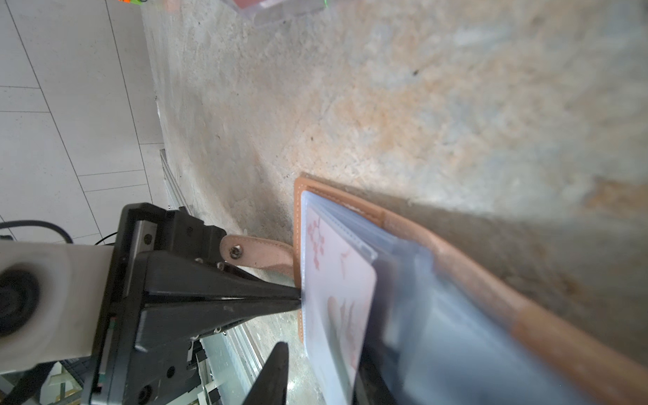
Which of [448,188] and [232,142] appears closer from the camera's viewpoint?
[448,188]

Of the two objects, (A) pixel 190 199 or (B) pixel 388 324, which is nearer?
(B) pixel 388 324

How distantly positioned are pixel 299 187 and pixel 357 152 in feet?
0.142

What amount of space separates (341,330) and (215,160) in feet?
0.691

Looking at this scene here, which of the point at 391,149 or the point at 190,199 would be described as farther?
the point at 190,199

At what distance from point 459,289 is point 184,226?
16.6cm

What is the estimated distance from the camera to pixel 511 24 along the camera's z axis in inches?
2.08

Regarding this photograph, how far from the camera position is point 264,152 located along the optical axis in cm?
15.1

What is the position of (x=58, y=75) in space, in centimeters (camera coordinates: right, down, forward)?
(-48.3, -21.7, 42.8)

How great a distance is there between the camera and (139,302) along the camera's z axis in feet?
0.380

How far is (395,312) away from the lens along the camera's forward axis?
7.4 cm

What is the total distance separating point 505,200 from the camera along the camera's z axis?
58 millimetres

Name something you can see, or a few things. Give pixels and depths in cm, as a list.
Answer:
- snap strap (244,254): 15.8 cm
- pale pink credit card (338,285): 8.8 cm

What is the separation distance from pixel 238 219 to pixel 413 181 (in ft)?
0.592

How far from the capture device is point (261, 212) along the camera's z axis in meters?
0.173

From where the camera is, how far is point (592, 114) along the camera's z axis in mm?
46

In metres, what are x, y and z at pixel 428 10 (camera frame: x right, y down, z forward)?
(0.027, -0.046, 0.064)

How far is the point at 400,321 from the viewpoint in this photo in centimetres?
7.3
